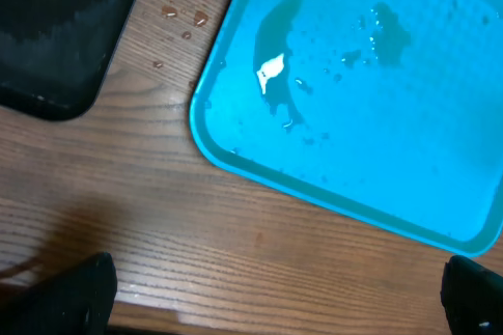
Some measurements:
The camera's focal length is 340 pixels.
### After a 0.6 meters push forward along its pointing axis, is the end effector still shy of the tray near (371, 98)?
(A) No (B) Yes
A

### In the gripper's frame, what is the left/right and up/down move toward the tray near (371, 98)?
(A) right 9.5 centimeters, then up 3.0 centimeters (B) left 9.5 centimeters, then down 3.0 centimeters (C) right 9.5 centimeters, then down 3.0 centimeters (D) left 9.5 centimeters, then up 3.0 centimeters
C

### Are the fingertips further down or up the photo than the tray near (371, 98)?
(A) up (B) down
B

